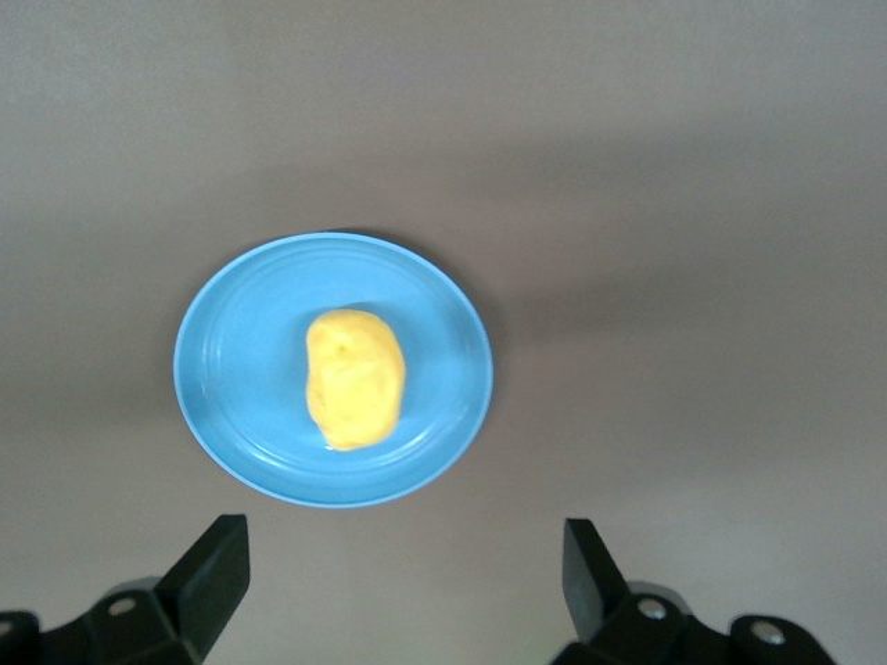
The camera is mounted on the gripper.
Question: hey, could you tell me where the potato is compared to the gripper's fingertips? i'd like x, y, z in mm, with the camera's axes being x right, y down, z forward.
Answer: (-42, -47, 149)

